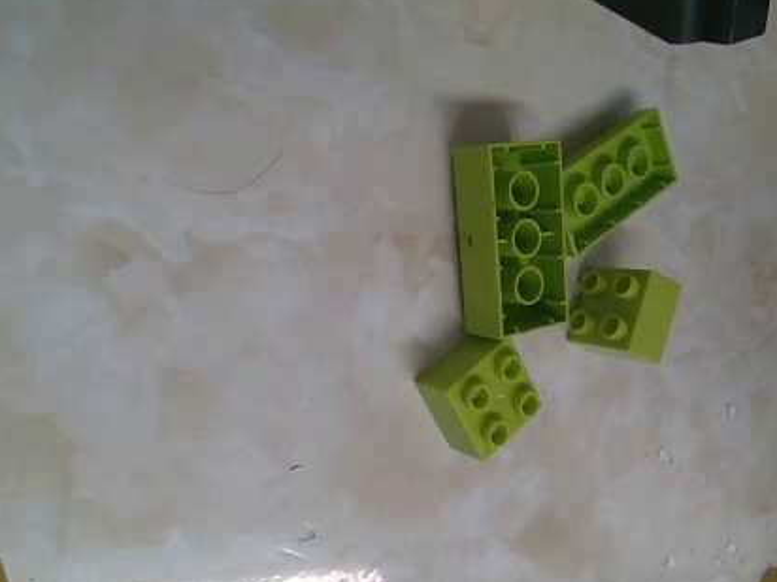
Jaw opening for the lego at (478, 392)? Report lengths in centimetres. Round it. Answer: 4 centimetres.
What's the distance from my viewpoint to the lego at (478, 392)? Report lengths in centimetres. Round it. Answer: 25 centimetres.
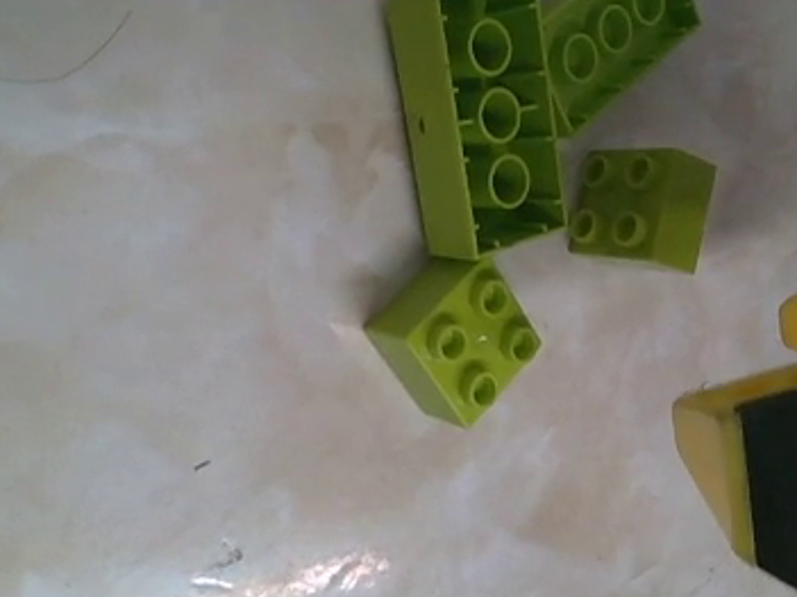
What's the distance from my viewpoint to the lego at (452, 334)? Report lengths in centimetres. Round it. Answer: 22 centimetres.
